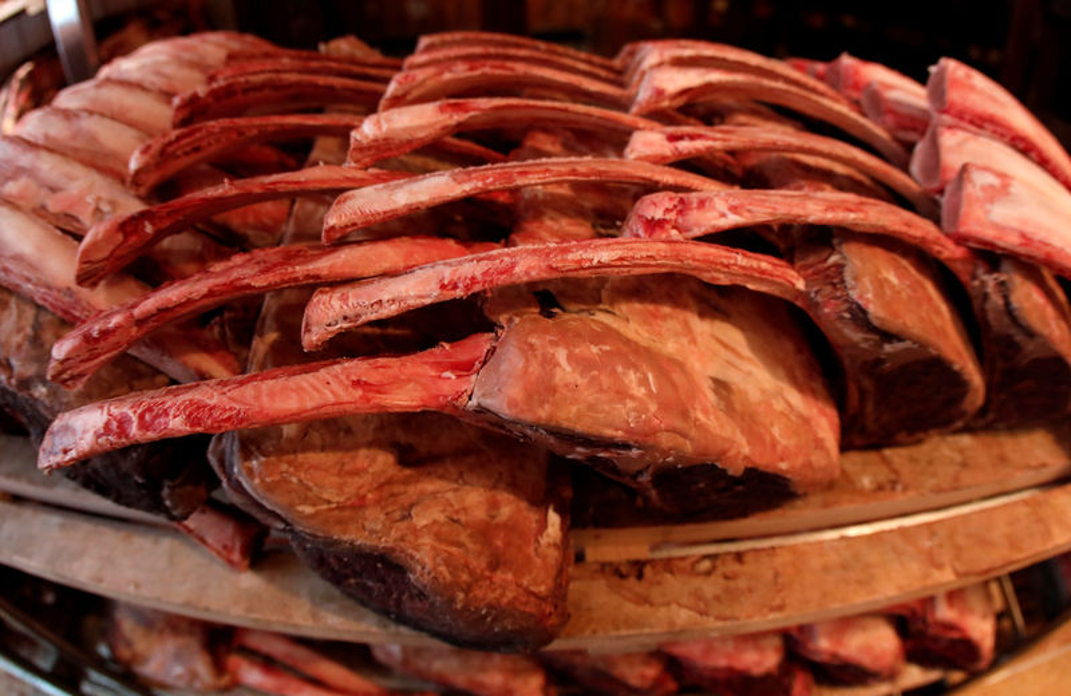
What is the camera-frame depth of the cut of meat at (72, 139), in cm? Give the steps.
Edges: (16, 123), (129, 171)
Actual size across the line of sight ≈ 7.8 cm
Apparent size = √((129 − 16)² + (171 − 123)²) = 123 px
Focal length ≈ 900 px
Depth = focal length × actual size ÷ apparent size = 900 × 7.8 ÷ 123 = 57.1 cm
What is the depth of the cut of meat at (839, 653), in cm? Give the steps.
Edges: (794, 651), (900, 637)
Actual size across the line of sight ≈ 7.9 cm
Apparent size = √((900 − 794)² + (651 − 637)²) = 107 px
Depth = focal length × actual size ÷ apparent size = 900 × 7.9 ÷ 107 = 66.4 cm
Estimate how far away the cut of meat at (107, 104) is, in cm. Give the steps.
Edges: (59, 92), (171, 125)
Actual size across the line of sight ≈ 7.9 cm
Apparent size = √((171 − 59)² + (125 − 92)²) = 117 px
Depth = focal length × actual size ÷ apparent size = 900 × 7.9 ÷ 117 = 60.8 cm
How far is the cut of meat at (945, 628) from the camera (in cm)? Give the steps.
Edges: (907, 628), (997, 628)
Actual size across the line of sight ≈ 6.8 cm
Apparent size = 997 − 907 = 90 px
Depth = focal length × actual size ÷ apparent size = 900 × 6.8 ÷ 90 = 68.0 cm
